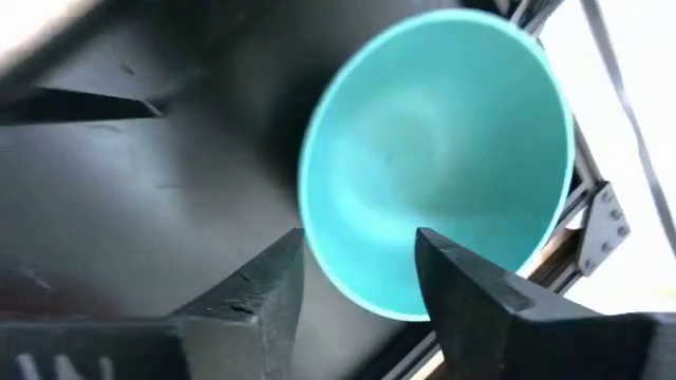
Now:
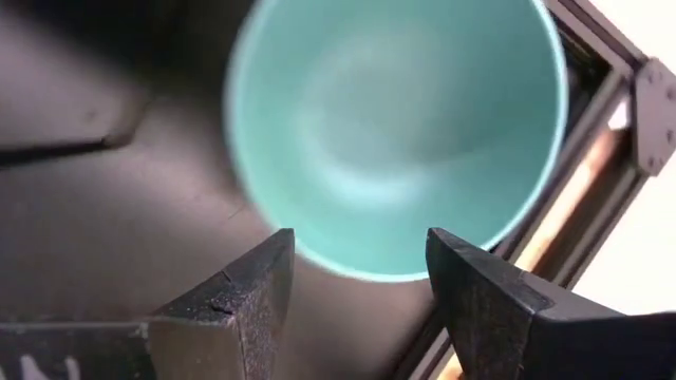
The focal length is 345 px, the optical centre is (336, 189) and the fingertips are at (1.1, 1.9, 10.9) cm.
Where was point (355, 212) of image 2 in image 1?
[362, 240]
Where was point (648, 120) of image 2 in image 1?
[594, 229]
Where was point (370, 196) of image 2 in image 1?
[375, 229]
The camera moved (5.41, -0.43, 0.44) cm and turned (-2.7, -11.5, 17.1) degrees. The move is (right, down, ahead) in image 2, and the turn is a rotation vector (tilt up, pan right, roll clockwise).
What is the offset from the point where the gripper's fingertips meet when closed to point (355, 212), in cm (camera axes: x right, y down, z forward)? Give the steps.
In image 1: (362, 240)
Lens distortion: small
With the camera's turn undone = (362, 240) rotated by (2.7, 11.5, -17.1) degrees = (444, 205)
Shift in x = 444 − 355 = 89 px
Pixels from centre = 444 − 336 = 108 px
Depth = (focal length × move right − pixels from centre × move ahead) / shift = (345 × 5.41 − 108 × 0.44) / 89 = (1866.45 − 47.52) / 89 = 1818.93 / 89 = 20.4 cm
Right of the camera = (x − centre x) × depth / focal length = (355 − 336) × 20.4 / 345 = 1.1 cm
Down from the camera = (y − centre y) × depth / focal length = (212 − 189) × 20.4 / 345 = 1.4 cm
From the fingertips = (right, down, depth) − fingertips = (1.1, 1.4, 20.4) − (1.1, 1.9, 10.9) = (0.0, -0.5, 9.5) cm
Between the fingers? no
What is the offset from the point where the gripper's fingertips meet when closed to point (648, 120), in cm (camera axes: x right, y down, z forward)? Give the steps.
In image 1: (594, 229)
Lens distortion: small
With the camera's turn undone = (594, 229) rotated by (2.7, 11.5, -17.1) degrees = (721, 114)
Shift in x = 721 − 648 = 73 px
Pixels from centre = 721 − 336 = 385 px
Depth = (focal length × move right − pixels from centre × move ahead) / shift = (345 × 5.41 − 385 × 0.44) / 73 = (1866.45 − 169.4) / 73 = 1697.05 / 73 = 23.2 cm
Right of the camera ≈ 21.2 cm
Down from the camera ≈ -4.7 cm
From the fingertips = (right, down, depth) − fingertips = (21.2, -4.7, 23.2) − (1.1, 1.9, 10.9) = (20.1, -6.6, 12.3) cm
Between the fingers? no
